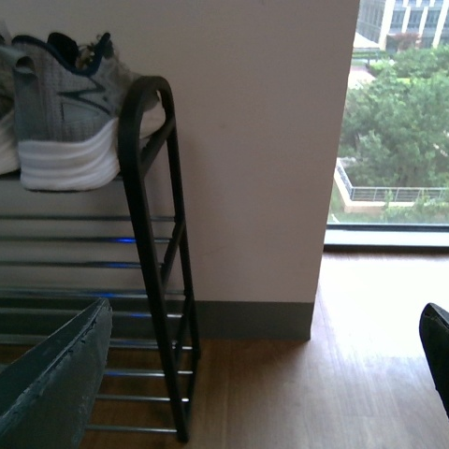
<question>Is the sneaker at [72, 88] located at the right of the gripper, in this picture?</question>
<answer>No</answer>
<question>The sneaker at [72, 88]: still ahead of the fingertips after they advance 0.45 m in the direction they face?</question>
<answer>No</answer>
